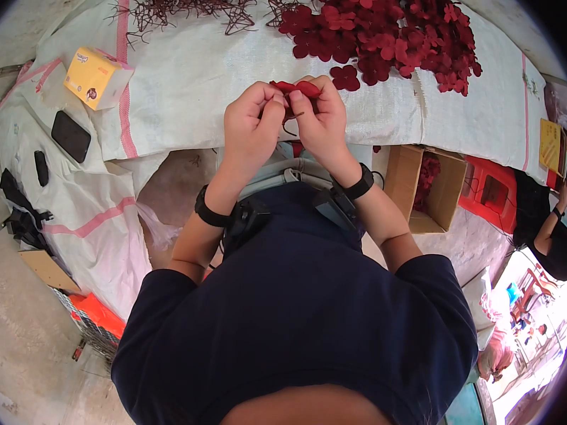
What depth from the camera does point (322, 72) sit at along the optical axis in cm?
30.9

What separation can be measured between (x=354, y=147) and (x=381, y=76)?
0.147 m

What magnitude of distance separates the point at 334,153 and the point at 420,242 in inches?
49.36

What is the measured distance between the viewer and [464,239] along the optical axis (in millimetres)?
1232

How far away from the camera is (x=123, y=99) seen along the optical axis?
298 millimetres

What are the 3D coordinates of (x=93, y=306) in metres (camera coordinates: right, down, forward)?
(-0.735, 0.367, 0.538)

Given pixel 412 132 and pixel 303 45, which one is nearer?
pixel 303 45

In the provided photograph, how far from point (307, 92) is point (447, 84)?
1.193 feet

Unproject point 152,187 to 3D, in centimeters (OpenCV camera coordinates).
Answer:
(-70.8, -14.3, 102.6)

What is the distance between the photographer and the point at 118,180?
527mm

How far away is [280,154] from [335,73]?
0.639 feet

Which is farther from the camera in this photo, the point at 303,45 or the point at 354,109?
the point at 354,109

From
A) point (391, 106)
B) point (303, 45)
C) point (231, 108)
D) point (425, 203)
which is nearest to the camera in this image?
point (231, 108)

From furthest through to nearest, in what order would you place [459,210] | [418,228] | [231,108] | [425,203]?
[459,210] → [425,203] → [418,228] → [231,108]

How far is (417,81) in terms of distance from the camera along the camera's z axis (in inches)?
11.95

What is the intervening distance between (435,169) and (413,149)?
33.7 cm

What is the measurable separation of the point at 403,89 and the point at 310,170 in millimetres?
250

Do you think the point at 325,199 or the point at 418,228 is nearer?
the point at 325,199

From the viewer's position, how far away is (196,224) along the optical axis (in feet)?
0.929

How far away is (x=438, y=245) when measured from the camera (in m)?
1.243

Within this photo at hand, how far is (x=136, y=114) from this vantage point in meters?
0.313

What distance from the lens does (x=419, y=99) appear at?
32.0 centimetres

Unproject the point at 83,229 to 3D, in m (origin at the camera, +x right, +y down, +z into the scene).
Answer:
(-0.605, 0.047, 0.446)
